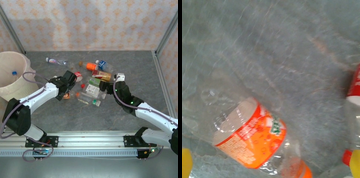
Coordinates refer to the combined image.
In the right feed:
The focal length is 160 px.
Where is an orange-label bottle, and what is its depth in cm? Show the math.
Pixel: (256, 140)
Edge pixels: (235, 159), (276, 116)
Apparent span = sqrt((276 - 235)**2 + (159 - 116)**2) = 59 px
True span ~ 5.4 cm
Distance = focal length * true span / apparent span = 160 * 5.4 / 59 = 14.6 cm
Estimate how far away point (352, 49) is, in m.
0.22
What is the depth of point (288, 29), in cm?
19.8
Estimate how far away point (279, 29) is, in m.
0.19
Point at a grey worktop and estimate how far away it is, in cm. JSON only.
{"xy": [262, 49], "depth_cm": 18.9}
